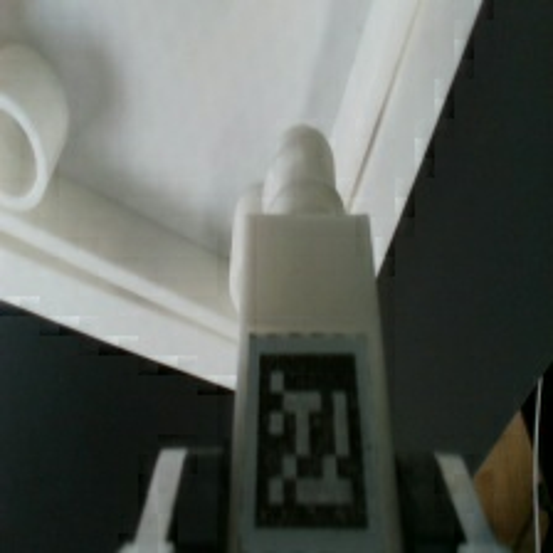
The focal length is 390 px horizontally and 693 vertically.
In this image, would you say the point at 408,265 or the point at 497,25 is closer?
the point at 497,25

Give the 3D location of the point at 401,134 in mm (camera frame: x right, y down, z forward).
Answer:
(49, -32, 160)

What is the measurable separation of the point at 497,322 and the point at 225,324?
0.545 feet

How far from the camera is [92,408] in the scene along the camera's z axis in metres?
0.27

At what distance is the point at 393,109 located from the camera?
0.511ft

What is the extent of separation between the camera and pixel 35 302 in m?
0.19

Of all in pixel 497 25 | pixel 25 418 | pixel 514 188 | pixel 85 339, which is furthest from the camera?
pixel 25 418

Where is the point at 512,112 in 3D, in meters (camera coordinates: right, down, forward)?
(0.112, -0.043, 0.189)

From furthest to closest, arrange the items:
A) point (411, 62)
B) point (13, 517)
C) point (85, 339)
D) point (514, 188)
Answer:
point (13, 517), point (85, 339), point (514, 188), point (411, 62)

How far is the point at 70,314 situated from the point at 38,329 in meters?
0.06

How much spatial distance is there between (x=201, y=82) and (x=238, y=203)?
4.0 cm

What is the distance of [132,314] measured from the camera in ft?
0.64

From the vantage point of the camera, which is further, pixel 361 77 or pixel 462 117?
pixel 462 117

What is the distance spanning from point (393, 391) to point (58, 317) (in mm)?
201

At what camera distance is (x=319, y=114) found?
0.19 metres

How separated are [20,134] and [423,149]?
0.18 metres

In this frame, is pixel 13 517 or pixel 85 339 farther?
pixel 13 517

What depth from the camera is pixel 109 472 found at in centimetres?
29.4

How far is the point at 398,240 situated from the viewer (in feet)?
0.71

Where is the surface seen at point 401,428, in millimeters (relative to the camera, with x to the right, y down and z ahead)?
(86, 62, 277)

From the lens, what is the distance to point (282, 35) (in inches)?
6.78

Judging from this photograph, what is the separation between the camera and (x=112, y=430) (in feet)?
0.90

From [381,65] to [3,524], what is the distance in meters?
0.36
